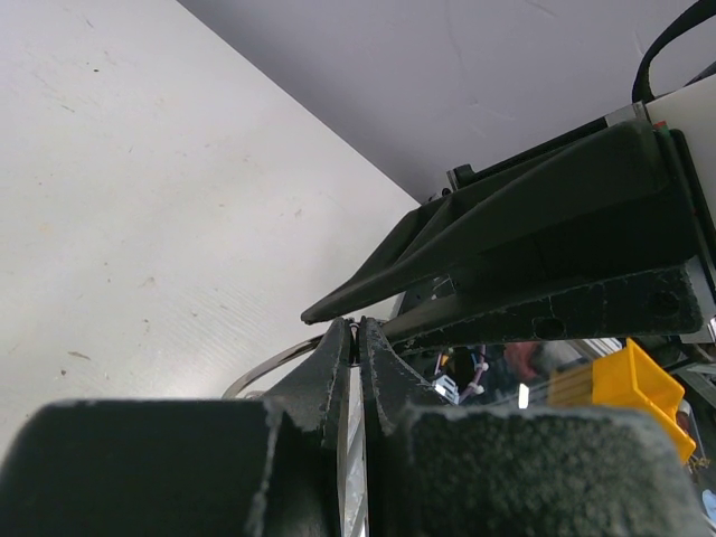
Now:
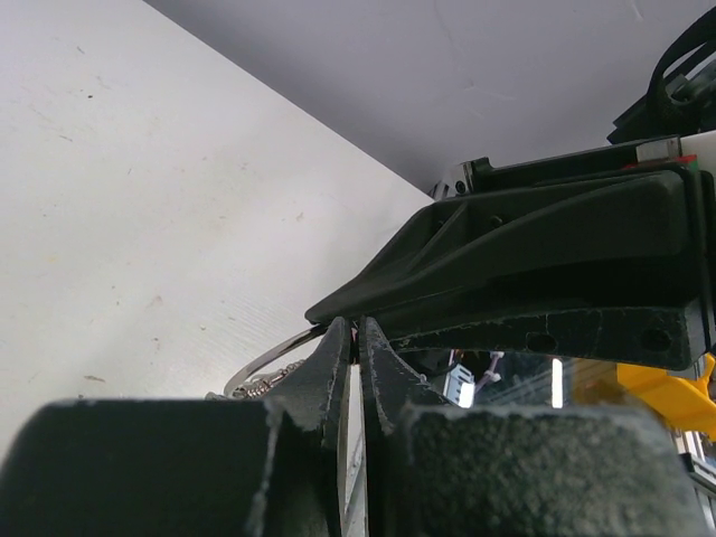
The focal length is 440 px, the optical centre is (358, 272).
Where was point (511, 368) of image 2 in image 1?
[494, 382]
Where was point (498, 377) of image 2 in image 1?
[481, 390]
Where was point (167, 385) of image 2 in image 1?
[154, 368]
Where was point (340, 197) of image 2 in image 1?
[339, 198]
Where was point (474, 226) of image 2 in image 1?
moved
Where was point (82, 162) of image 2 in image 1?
[82, 135]
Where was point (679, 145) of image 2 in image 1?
moved
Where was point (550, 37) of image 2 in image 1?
[555, 64]
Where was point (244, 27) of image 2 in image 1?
[256, 22]
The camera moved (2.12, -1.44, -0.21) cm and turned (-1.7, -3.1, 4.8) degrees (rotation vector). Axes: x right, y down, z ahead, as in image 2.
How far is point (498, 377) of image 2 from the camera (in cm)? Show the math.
Same point in image 1: (481, 390)
Lens distortion: small
Corrected for the turn = (481, 390) rotated by (1.7, 3.1, -4.8) degrees = (515, 366)
Shift in x = 515 - 498 = 17 px
Pixels from centre = 515 - 358 = 157 px
Depth = (focal length * move right - pixels from centre * move ahead) / shift = (440 * 2.12 - 157 * (-0.21)) / 17 = (932.8 - (-32.97)) / 17 = 965.77 / 17 = 56.8 cm
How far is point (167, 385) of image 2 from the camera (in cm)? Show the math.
Same point in image 1: (154, 368)
Lens distortion: small
Corrected for the turn = (154, 368) rotated by (1.7, 3.1, -4.8) degrees = (191, 368)
Shift in x = 191 - 167 = 24 px
Pixels from centre = 191 - 358 = -167 px
Depth = (focal length * move right - pixels from centre * move ahead) / shift = (440 * 2.12 - (-167) * (-0.21)) / 24 = (932.8 - 35.07) / 24 = 897.73 / 24 = 37.4 cm
